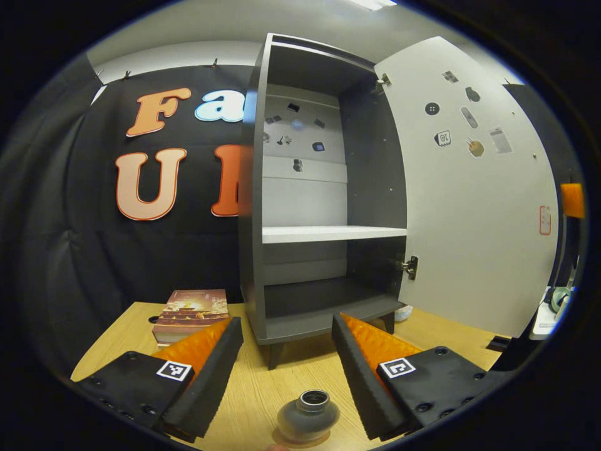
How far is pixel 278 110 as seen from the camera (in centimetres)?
59.6

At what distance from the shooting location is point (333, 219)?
2.187ft

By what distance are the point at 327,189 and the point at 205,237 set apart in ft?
1.531

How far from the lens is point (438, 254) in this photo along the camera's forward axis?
34.4 cm

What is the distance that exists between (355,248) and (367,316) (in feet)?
0.943

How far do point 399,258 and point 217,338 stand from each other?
0.458 m

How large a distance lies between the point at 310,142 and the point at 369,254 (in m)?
0.456

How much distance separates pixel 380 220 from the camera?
0.533 m

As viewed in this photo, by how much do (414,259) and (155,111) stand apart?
111.0 cm

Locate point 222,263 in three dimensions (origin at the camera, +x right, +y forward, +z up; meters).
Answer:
(-0.286, 0.685, -0.159)

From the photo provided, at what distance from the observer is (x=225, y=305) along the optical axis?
43.9 cm

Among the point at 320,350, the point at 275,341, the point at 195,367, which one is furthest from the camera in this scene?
the point at 320,350

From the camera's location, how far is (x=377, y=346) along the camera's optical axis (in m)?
0.090

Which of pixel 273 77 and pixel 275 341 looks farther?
pixel 273 77

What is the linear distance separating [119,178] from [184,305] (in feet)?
2.054

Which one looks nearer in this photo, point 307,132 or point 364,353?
point 364,353

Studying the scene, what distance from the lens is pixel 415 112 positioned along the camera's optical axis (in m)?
0.351

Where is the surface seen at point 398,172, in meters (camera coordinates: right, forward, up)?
(0.254, 0.457, 0.154)

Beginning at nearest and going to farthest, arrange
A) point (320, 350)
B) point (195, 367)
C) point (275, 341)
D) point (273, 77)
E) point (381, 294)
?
point (195, 367) → point (275, 341) → point (320, 350) → point (381, 294) → point (273, 77)

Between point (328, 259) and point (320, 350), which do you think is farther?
point (328, 259)

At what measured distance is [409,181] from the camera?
41.9 centimetres

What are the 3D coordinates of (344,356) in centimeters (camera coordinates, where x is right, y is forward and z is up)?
(3.0, 9.7, -9.1)

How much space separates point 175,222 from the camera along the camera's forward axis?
0.622 metres
